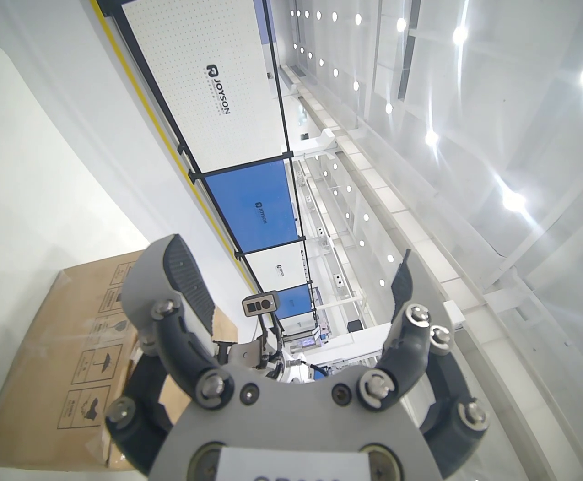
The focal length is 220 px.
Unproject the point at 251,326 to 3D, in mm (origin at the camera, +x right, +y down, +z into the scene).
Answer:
(-643, 1397, 3552)

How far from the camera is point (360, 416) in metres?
0.054

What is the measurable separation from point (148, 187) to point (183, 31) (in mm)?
1267

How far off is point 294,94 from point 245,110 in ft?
24.794

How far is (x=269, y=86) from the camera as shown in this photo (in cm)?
199.8

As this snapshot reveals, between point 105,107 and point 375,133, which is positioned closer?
point 105,107

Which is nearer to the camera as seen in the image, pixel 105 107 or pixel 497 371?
pixel 105 107

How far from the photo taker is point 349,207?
770.2cm

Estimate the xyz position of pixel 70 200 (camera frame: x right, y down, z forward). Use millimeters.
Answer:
(-365, -66, 346)

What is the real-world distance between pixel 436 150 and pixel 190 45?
5.146m

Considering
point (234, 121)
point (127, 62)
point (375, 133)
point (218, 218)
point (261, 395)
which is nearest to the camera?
point (261, 395)

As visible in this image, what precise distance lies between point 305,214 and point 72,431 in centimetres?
742.0

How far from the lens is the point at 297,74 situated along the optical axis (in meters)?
8.690

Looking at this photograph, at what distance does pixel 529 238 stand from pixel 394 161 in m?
3.533

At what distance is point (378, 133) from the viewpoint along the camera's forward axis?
623.7 cm

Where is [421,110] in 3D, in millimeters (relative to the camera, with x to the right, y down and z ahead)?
(2970, -2991, 4805)

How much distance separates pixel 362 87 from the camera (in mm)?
6224

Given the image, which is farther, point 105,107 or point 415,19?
point 415,19

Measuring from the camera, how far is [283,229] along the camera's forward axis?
3.321m

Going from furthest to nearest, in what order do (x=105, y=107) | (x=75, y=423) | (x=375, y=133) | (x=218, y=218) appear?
(x=375, y=133), (x=218, y=218), (x=105, y=107), (x=75, y=423)

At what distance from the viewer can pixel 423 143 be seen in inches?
197.51

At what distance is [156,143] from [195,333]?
90.71 inches

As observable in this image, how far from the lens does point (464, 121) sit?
3993mm
